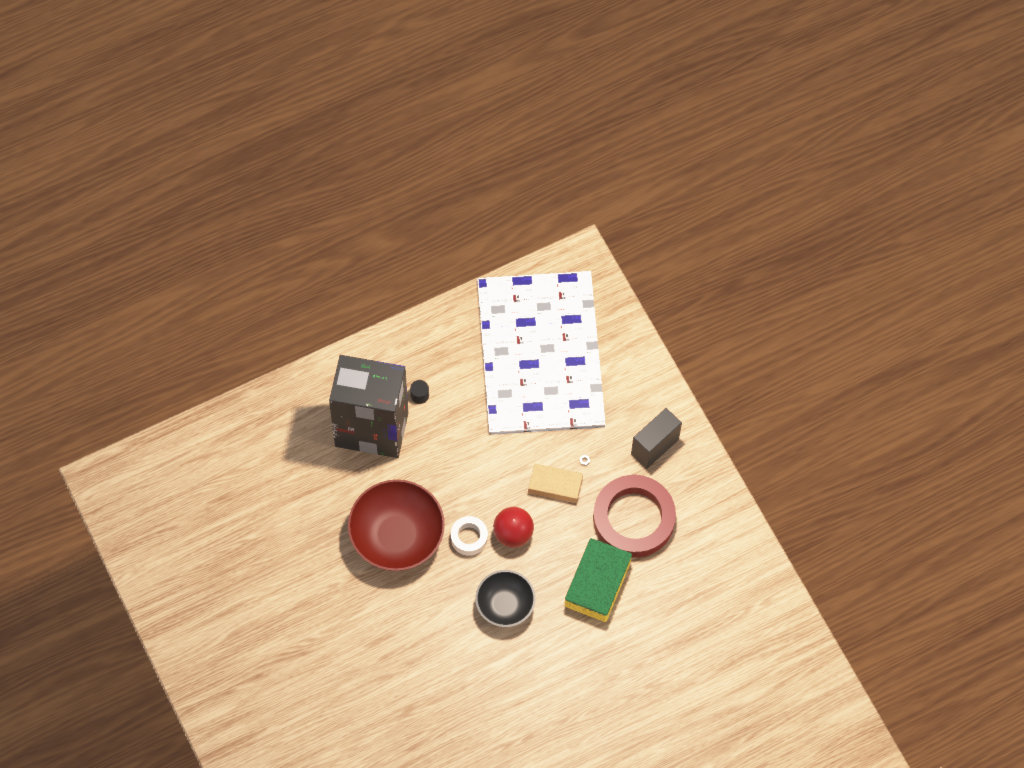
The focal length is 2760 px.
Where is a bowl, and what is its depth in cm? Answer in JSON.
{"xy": [505, 598], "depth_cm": 381.6}
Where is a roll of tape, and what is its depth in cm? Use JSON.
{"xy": [640, 488], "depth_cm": 386.2}
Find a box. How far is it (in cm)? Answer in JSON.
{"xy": [369, 406], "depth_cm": 374.5}
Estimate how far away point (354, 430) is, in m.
3.833
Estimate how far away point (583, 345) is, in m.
3.960
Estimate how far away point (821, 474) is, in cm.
479.2
